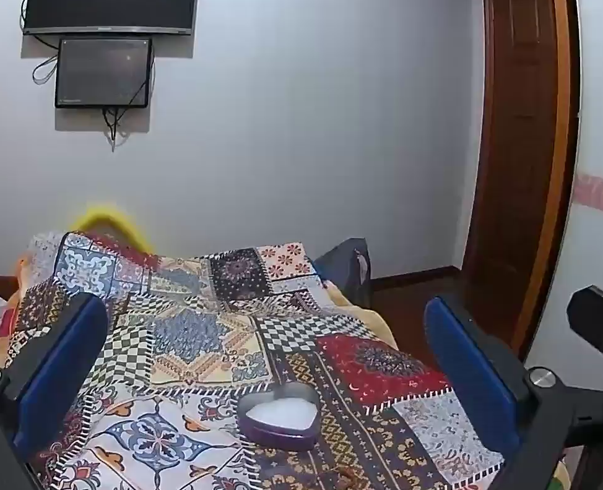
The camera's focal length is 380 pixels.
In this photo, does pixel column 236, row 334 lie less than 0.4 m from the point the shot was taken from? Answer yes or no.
No.
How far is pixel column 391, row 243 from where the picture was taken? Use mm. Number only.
2156
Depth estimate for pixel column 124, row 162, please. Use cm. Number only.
145.1
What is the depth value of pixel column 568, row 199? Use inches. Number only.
41.9
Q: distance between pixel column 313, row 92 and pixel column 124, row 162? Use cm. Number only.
91.9
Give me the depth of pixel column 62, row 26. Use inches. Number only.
43.0
